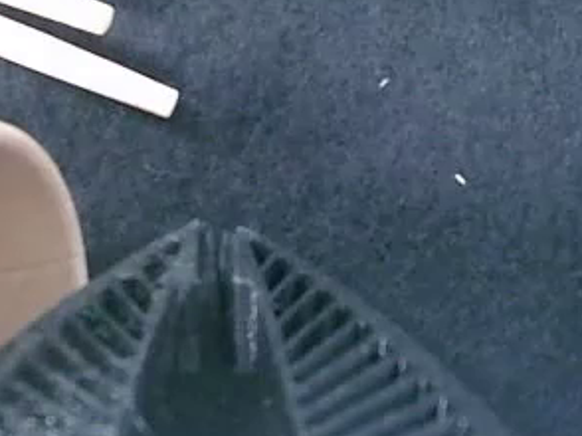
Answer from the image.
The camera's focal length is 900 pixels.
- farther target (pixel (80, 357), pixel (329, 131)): pixel (329, 131)
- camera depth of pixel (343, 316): 5 inches
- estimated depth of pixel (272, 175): 6 inches
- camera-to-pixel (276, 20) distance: 6 inches
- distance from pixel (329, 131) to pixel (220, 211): 1 inch
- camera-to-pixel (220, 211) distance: 6 inches
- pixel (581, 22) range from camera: 6 inches
